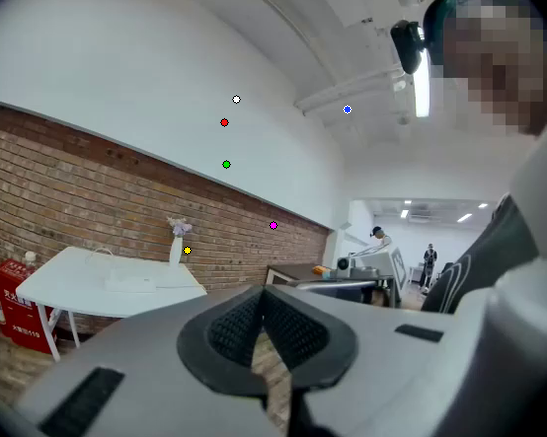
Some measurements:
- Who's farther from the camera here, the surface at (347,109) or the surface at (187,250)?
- The surface at (347,109)
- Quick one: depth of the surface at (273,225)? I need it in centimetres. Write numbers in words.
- One hundred seventy-four centimetres
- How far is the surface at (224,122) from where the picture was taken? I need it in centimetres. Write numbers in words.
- One hundred centimetres
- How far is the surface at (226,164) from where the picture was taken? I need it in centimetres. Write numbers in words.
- One hundred seven centimetres
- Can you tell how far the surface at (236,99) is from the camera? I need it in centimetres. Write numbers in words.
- One hundred five centimetres
